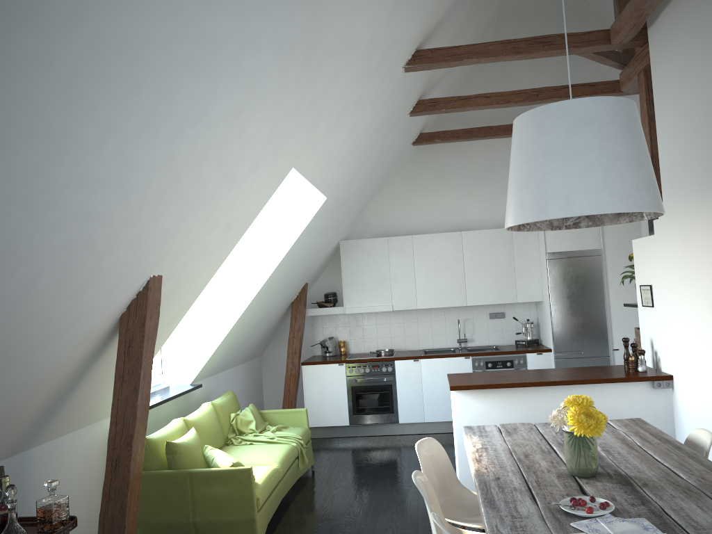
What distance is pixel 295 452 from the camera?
528 cm

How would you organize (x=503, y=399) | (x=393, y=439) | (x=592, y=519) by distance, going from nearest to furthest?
1. (x=592, y=519)
2. (x=503, y=399)
3. (x=393, y=439)

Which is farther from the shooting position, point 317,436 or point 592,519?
point 317,436

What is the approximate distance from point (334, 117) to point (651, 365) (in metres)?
3.30

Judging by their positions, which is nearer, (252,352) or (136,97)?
(136,97)

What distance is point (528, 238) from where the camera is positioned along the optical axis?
24.3 ft

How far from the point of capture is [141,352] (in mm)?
3309

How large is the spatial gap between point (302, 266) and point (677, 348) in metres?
3.72

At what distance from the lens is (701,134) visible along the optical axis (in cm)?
392

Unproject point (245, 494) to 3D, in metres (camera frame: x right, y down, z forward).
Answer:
(-0.72, 1.49, 4.02)

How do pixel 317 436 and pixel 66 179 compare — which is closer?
pixel 66 179

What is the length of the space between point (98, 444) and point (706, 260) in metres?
4.18

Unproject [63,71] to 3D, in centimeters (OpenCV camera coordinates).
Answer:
(-86, -58, 181)

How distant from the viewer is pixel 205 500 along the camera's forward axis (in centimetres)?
405

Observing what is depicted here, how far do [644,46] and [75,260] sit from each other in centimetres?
443

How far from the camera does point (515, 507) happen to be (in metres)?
2.51

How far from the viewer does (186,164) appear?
2855mm

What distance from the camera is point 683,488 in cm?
260

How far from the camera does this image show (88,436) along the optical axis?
4.02m

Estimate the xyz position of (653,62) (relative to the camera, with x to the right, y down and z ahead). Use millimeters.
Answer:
(2229, -1536, 4625)

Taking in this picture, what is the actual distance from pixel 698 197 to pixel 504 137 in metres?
3.75

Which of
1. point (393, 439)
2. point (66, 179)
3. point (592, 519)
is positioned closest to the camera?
point (66, 179)

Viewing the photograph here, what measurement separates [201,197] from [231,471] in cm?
188
